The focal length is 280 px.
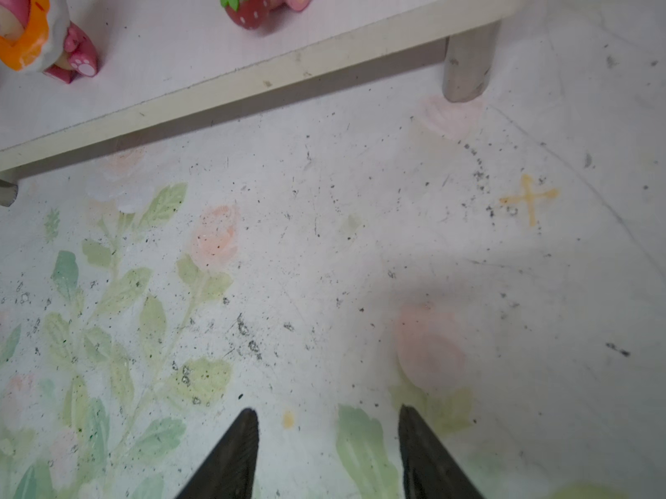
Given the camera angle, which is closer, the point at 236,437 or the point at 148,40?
the point at 236,437

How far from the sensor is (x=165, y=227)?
224 mm

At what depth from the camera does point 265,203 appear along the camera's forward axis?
200 millimetres

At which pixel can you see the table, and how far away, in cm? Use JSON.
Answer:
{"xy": [367, 238], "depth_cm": 17.1}

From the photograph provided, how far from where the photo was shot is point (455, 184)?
16.4cm

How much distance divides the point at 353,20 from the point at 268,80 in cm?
4.9

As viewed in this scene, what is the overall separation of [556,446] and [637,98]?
0.537ft

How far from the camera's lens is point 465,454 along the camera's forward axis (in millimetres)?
129

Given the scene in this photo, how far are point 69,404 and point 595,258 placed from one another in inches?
14.00

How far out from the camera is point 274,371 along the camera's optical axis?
167mm

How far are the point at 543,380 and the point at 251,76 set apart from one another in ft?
0.650

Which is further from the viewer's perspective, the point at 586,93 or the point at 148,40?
the point at 148,40

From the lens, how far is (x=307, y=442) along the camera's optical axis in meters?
0.150

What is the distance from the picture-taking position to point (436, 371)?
0.464 ft

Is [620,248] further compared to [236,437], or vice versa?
[620,248]

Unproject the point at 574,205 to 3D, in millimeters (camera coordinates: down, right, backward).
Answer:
(-20, 120, -143)

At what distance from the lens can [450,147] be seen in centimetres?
17.0

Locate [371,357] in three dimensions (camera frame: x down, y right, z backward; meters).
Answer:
(0.056, 0.021, -0.152)
